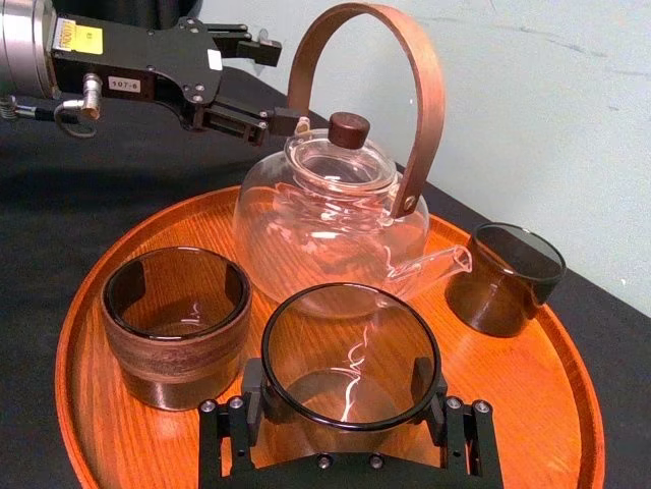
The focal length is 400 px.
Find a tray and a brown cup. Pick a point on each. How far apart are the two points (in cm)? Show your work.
Tray: pixel (123, 443), depth ≈ 18.9 cm
Brown cup: pixel (177, 303), depth ≈ 23.9 cm
Difference in the image plane ≈ 6.1 cm
Depth difference = 23.9 - 18.9 = 5.0 cm
Distance = √(difference in the image plane² + depth difference²) = √(6.1² + 5.0²) = 7.9 cm
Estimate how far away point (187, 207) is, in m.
0.343
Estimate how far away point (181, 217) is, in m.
0.340
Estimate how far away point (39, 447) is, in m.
0.187
